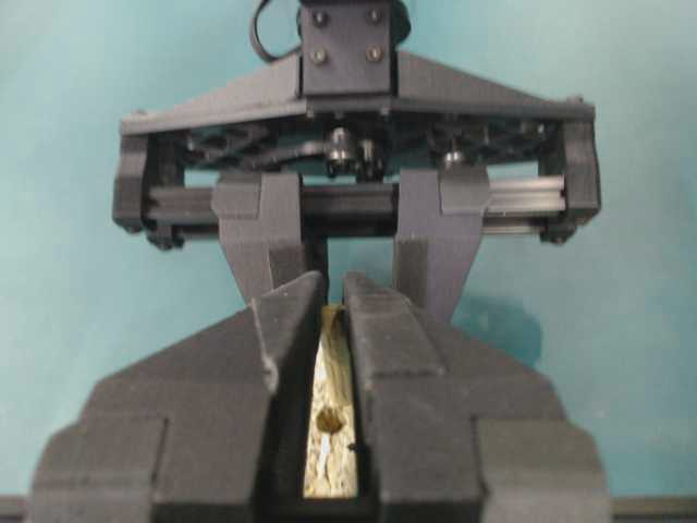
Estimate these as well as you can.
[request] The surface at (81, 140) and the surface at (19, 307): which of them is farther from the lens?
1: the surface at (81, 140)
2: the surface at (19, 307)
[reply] 1
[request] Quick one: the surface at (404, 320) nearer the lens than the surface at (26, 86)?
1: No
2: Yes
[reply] 2
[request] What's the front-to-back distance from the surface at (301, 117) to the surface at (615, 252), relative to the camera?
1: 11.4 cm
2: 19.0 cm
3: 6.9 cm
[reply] 3
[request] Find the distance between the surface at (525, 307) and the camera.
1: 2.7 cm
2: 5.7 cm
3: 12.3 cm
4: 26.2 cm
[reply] 4
